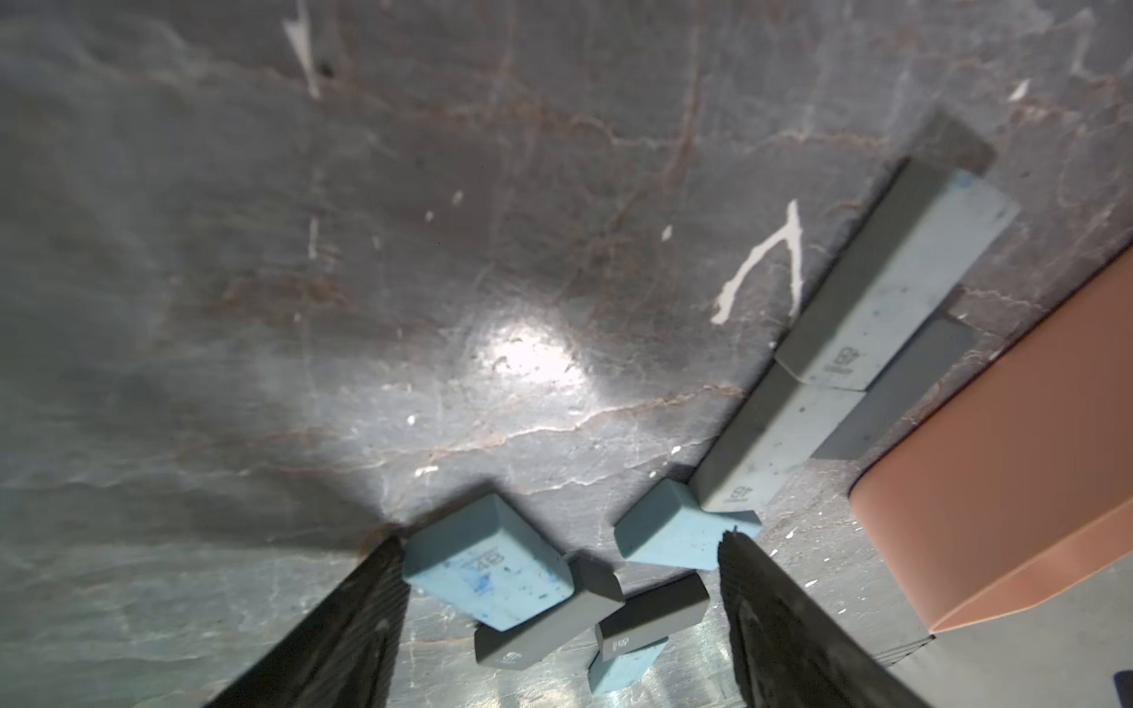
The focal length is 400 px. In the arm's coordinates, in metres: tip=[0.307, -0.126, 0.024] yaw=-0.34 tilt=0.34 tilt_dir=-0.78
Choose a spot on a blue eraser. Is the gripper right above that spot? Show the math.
Blue eraser: at (484, 564)
Spot straight below the gripper: (550, 514)
Offset right in the picture: about -0.018 m
Offset up in the picture: about 0.004 m
Picture right, in the arm's axes = (cos(yaw), sin(yaw)) = (cos(-0.34), sin(-0.34)) = (0.943, -0.333)
Picture up, in the arm's axes = (-sin(yaw), cos(yaw)) = (0.333, 0.943)
Move = offset right * picture right + offset up * picture up = -0.018 * (0.943, -0.333) + 0.004 * (0.333, 0.943) = (-0.016, 0.010) m
Target = tip + move = (0.307, -0.126) + (-0.016, 0.010) = (0.291, -0.116) m
Distance to move = sqrt((-0.016)^2 + 0.010^2) = 0.019 m
Lined up (within 0.02 m)? 0.019 < 0.02, so yes
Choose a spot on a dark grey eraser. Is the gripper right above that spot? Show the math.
Dark grey eraser: at (540, 638)
Spot straight below the gripper: (550, 514)
Offset right in the picture: about -0.007 m
Offset up in the picture: about -0.049 m
Picture right, in the arm's axes = (cos(yaw), sin(yaw)) = (cos(-0.34), sin(-0.34)) = (0.943, -0.333)
Picture up, in the arm's axes = (-sin(yaw), cos(yaw)) = (0.333, 0.943)
Move = offset right * picture right + offset up * picture up = -0.007 * (0.943, -0.333) + (-0.049) * (0.333, 0.943) = (-0.023, -0.044) m
Target = tip + move = (0.307, -0.126) + (-0.023, -0.044) = (0.284, -0.170) m
Distance to move = sqrt((-0.023)^2 + (-0.044)^2) = 0.050 m
Lined up (within 0.02 m)? 0.050 >= 0.02, so no
